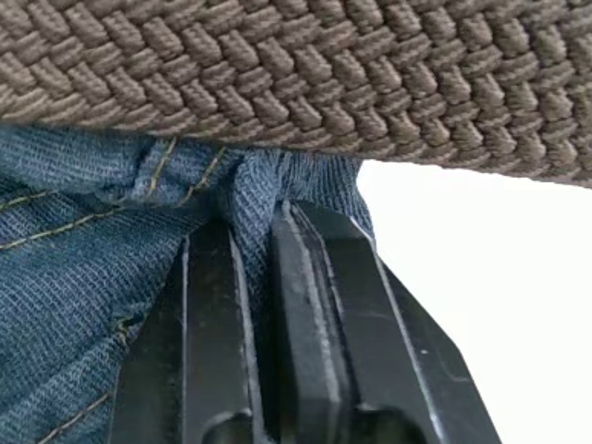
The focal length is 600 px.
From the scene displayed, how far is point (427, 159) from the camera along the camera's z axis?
0.247 ft

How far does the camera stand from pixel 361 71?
0.227 ft

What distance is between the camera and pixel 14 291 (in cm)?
8.6

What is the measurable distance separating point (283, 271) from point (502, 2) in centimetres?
3.9

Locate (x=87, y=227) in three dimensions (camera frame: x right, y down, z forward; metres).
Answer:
(-0.032, 0.001, 0.089)

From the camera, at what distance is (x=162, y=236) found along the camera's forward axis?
0.302 feet

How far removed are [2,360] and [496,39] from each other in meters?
0.080

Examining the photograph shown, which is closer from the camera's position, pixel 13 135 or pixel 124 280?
pixel 13 135

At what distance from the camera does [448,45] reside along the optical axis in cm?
7.0

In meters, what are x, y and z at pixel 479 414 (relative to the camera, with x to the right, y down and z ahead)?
(0.018, 0.019, 0.062)

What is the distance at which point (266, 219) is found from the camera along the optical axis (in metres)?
0.079

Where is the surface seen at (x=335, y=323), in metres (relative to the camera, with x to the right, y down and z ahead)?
(0.004, 0.011, 0.066)

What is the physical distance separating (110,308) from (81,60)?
0.043 meters

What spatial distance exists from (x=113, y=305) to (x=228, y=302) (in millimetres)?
33

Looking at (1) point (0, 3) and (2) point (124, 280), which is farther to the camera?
(2) point (124, 280)

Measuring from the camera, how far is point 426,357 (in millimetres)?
64

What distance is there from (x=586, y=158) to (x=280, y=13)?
0.135 ft

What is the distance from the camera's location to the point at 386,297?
0.223ft

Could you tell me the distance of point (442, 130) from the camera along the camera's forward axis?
0.241ft

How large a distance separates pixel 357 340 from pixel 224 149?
0.029 meters
